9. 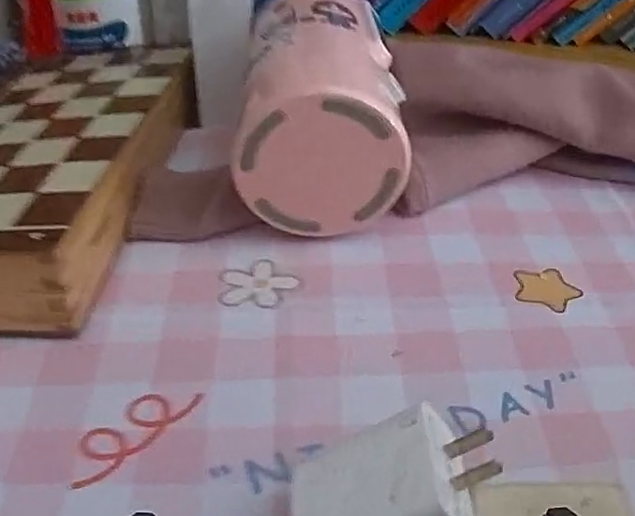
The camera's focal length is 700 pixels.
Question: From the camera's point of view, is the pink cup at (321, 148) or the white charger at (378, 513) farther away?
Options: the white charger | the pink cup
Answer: the pink cup

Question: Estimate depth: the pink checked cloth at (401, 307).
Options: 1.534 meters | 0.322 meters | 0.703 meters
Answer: 0.322 meters

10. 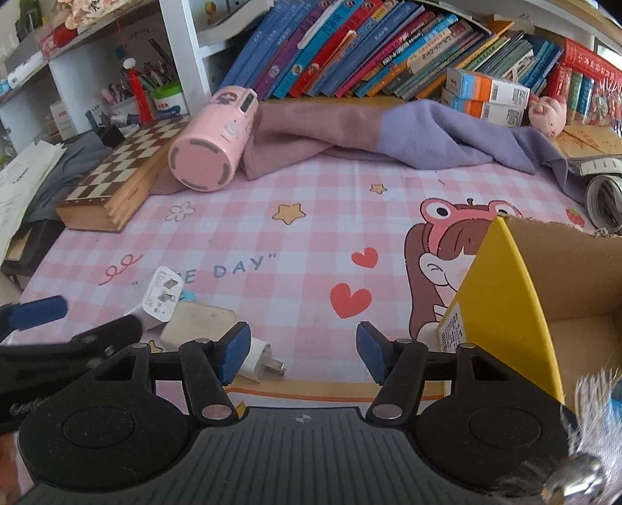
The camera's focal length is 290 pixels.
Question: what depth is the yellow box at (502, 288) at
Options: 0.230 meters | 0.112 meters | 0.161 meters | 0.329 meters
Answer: 0.112 meters

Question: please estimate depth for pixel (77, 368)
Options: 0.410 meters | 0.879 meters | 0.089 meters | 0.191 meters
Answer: 0.089 meters

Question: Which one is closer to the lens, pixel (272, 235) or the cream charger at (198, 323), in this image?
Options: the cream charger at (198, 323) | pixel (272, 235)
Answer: the cream charger at (198, 323)

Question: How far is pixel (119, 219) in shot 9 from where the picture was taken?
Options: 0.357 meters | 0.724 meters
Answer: 0.357 meters

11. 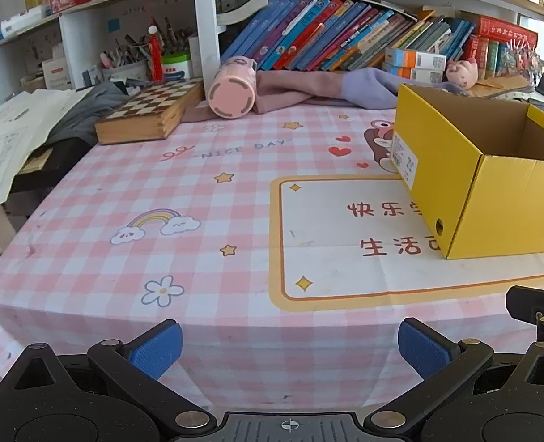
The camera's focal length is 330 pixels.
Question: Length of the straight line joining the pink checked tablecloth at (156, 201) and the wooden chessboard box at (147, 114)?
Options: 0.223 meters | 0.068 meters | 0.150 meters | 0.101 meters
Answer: 0.223 meters

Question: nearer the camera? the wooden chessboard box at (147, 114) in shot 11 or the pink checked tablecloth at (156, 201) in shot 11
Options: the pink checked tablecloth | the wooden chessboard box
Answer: the pink checked tablecloth

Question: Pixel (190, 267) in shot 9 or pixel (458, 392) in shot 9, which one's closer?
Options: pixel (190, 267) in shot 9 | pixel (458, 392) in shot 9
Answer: pixel (458, 392) in shot 9

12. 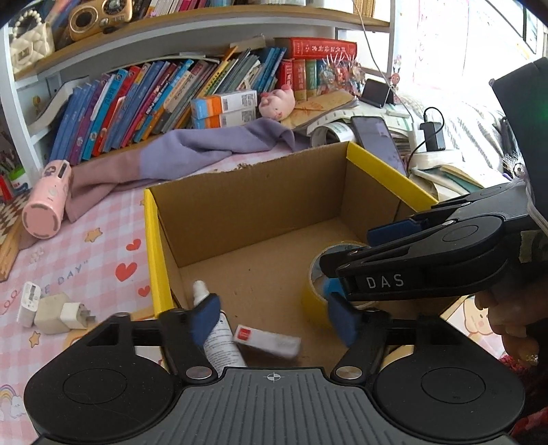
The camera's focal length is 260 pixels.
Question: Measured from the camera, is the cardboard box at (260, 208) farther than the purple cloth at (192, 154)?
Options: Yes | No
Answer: No

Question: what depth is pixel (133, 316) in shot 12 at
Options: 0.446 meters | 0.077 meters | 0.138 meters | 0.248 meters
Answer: 0.248 meters

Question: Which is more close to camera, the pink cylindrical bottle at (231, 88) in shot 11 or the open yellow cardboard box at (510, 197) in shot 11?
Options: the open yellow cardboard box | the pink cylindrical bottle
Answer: the open yellow cardboard box

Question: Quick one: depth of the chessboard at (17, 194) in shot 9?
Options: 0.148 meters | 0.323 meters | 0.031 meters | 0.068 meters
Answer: 0.323 meters

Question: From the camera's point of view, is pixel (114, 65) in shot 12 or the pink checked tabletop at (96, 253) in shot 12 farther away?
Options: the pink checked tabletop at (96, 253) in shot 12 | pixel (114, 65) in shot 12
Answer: pixel (114, 65) in shot 12

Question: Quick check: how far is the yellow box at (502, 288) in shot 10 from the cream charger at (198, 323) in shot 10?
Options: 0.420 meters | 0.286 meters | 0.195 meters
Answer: 0.195 meters

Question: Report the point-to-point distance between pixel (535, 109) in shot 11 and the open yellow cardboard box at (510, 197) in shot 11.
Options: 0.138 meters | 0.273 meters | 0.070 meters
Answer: 0.273 meters

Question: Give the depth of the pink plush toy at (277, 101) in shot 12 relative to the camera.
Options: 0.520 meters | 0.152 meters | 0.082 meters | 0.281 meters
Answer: 0.520 meters

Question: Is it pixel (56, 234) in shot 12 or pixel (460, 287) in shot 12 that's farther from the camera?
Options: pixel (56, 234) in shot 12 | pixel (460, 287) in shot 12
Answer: pixel (56, 234) in shot 12

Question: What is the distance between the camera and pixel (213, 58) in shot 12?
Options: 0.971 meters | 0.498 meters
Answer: 0.498 meters

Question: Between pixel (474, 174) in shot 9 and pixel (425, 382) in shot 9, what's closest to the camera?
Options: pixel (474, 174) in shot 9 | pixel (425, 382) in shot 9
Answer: pixel (425, 382) in shot 9

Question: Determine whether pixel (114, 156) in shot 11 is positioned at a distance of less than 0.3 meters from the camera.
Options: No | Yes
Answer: No

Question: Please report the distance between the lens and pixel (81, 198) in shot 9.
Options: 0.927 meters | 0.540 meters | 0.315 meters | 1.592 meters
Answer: 0.315 meters

